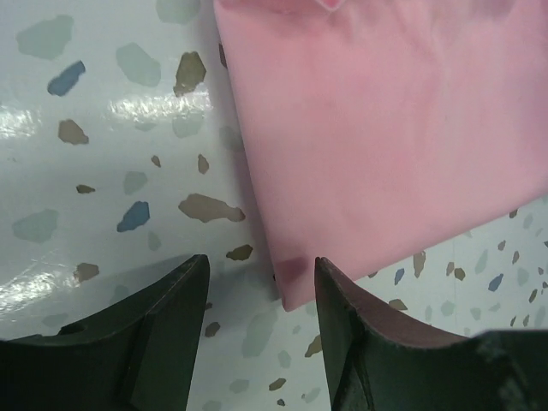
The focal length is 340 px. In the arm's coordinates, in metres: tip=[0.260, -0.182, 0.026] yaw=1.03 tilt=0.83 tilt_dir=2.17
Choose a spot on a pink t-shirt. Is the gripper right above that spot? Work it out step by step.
Pink t-shirt: at (385, 128)
Spot straight below the gripper: (246, 254)
Gap right in the image ≈ 0.074 m
Gap up in the image ≈ 0.064 m
Image right, in the arm's axes = (cos(yaw), sin(yaw)) = (cos(1.03), sin(1.03)) = (0.515, 0.857)
Image up, in the arm's axes = (-sin(yaw), cos(yaw)) = (-0.857, 0.515)
Move = gap right × image right + gap up × image up = 0.074 × (0.515, 0.857) + 0.064 × (-0.857, 0.515) = (-0.017, 0.096) m
Target = tip + move = (0.260, -0.182) + (-0.017, 0.096) = (0.243, -0.086) m
Distance to move = √((-0.017)² + 0.096²) = 0.097 m
Lined up (within 0.02 m)? 0.097 ≥ 0.02, so no
